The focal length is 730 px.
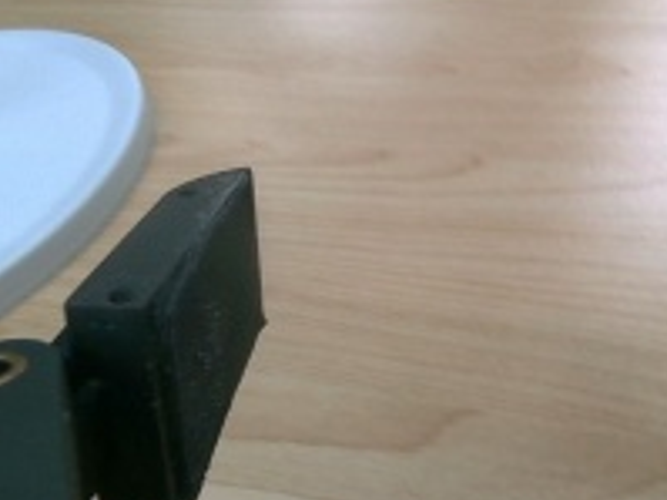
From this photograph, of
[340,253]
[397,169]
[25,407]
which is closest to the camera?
[25,407]

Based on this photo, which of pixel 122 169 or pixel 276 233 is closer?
pixel 276 233

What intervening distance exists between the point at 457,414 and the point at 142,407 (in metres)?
0.111

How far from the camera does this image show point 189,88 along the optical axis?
30.9 cm

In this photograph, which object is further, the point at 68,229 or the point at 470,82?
the point at 470,82

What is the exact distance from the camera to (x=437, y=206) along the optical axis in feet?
0.748

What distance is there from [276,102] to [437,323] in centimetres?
13.3

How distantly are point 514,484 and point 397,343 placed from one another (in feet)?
0.160

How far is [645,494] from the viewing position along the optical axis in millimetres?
150

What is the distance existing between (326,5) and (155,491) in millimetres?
304

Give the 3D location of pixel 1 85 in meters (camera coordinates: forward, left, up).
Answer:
(0.315, 0.134, 0.068)

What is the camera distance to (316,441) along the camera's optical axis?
176 mm

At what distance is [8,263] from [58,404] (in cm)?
17.7

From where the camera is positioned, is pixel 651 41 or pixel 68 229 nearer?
pixel 68 229

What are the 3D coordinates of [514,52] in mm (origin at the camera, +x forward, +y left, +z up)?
(286, -74, 81)

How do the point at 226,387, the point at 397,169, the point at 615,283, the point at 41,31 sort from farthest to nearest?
the point at 41,31 → the point at 397,169 → the point at 615,283 → the point at 226,387

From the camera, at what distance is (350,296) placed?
208mm

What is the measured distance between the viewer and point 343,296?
0.208 m

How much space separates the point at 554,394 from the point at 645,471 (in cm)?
2.7

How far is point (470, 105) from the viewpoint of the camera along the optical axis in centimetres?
26.4

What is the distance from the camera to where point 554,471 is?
0.158 m

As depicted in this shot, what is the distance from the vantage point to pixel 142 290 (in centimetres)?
7.5

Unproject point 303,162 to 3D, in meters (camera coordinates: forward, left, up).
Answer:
(0.258, 0.010, 0.031)
